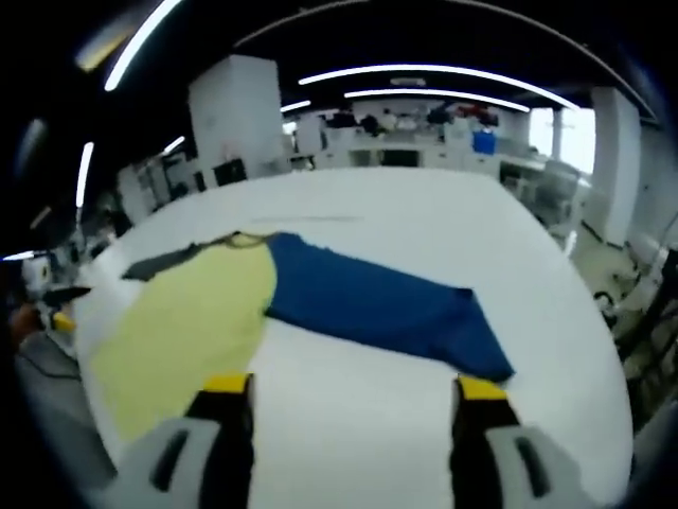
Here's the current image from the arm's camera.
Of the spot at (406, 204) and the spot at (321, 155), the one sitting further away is the spot at (321, 155).
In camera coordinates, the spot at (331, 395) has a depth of 0.162m.
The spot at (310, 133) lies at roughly 2.131m from the camera.
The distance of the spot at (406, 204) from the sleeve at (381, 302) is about 0.341m.
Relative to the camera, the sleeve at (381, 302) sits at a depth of 0.242m.
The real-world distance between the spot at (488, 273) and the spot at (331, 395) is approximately 0.250m.
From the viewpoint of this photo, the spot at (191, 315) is 0.251m away.
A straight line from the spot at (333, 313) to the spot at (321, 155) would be 2.418m long.
